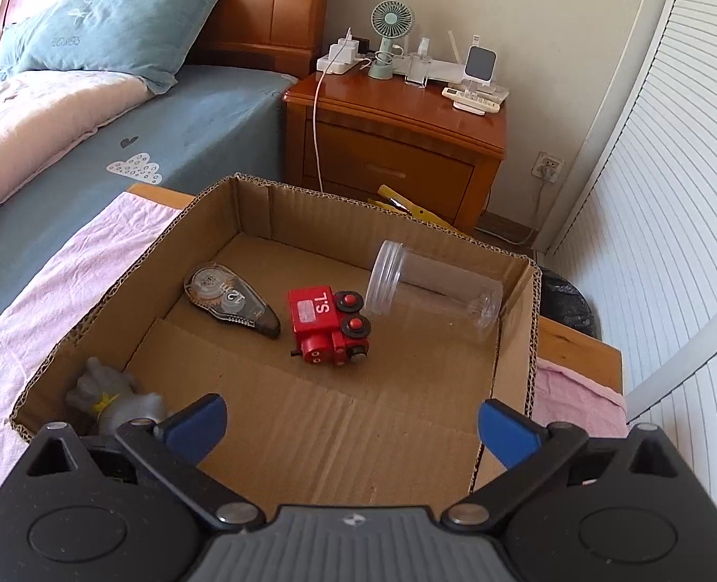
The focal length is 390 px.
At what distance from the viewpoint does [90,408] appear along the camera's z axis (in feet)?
0.576

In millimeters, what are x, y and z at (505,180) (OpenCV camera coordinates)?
(469, -354, 1155)

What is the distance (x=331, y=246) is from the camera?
0.317 m

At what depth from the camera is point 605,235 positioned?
84.4 centimetres

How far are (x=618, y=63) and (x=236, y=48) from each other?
1.037 metres

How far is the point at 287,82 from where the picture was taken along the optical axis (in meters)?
0.838

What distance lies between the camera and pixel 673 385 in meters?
0.398

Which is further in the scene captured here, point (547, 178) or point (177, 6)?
point (547, 178)

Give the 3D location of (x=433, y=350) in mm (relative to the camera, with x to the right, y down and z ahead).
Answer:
(54, 42, 277)

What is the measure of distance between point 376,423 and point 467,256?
0.136m

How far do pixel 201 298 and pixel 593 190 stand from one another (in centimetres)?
111.1

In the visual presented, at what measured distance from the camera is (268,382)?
0.242m

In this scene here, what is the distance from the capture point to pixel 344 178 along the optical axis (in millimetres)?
876

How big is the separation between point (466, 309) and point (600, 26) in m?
1.017

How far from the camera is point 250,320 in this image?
0.265 m

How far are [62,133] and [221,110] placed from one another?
0.334 meters

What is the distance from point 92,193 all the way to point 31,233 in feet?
0.401

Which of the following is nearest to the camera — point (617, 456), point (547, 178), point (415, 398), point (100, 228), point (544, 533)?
point (544, 533)

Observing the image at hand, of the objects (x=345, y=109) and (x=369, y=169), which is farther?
(x=369, y=169)

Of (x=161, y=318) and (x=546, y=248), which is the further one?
(x=546, y=248)

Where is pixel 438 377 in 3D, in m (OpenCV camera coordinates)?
(0.055, 0.060, 0.263)

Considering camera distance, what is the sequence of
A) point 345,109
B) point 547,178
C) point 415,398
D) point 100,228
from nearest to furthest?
point 415,398 < point 100,228 < point 345,109 < point 547,178

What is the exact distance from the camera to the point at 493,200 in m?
1.221
